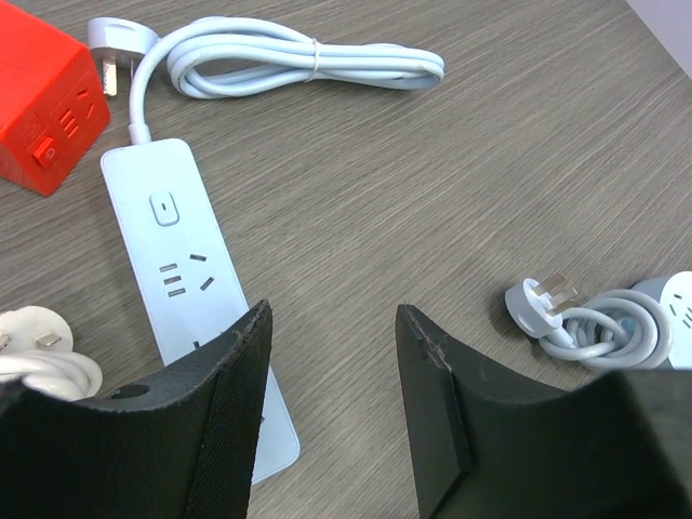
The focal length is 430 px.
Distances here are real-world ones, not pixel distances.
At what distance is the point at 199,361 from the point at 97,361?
0.479 ft

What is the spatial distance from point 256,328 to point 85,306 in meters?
0.140

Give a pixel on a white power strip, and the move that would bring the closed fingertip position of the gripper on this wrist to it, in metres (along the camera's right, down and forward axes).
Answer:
(184,270), offset (-0.074, -0.014, 0.053)

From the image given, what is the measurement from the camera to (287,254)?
0.822 feet

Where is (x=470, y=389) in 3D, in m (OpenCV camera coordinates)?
(0.021, 0.022, 0.073)

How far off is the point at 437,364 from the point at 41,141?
206 mm

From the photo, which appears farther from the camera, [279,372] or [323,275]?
[323,275]

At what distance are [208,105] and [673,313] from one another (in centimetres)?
33.7

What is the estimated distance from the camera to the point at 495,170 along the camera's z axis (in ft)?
1.050

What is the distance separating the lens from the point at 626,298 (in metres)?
0.273

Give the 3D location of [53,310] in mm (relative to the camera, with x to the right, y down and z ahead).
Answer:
(-144, 24, 206)

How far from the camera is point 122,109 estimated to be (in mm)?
247

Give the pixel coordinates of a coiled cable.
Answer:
(308, 65)

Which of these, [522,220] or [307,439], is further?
[522,220]

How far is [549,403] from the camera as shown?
0.044 metres

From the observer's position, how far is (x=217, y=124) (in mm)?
262

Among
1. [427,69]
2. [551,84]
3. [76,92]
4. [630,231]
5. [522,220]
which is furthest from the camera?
[551,84]

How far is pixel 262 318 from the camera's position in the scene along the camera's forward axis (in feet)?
0.421

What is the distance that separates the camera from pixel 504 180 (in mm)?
320
